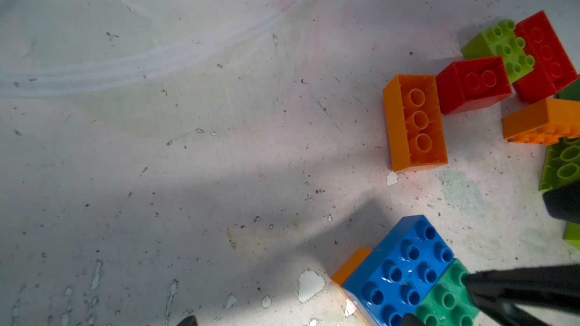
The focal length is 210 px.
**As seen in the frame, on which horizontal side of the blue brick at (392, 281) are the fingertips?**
left

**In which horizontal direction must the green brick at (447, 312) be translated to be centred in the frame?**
left

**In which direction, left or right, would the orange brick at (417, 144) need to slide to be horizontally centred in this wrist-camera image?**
left

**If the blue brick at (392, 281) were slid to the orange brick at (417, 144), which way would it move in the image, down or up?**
up

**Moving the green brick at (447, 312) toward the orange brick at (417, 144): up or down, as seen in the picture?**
up

